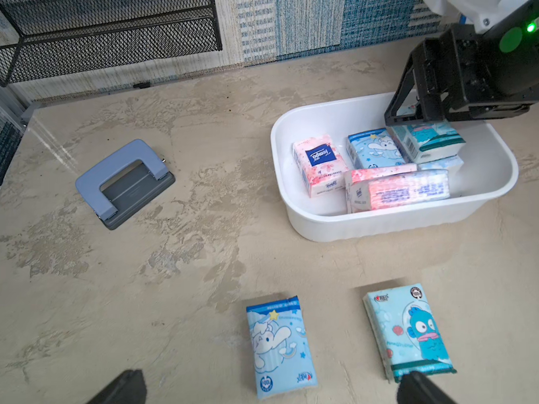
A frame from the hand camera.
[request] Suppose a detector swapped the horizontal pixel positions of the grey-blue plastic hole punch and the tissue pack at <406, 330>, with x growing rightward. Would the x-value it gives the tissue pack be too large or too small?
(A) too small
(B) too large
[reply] A
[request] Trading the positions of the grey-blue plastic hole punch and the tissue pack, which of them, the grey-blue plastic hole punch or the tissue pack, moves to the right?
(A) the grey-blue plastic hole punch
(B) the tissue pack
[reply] A
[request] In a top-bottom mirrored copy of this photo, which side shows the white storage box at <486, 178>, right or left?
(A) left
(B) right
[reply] B
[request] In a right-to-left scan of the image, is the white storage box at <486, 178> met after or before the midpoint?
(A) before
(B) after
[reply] A
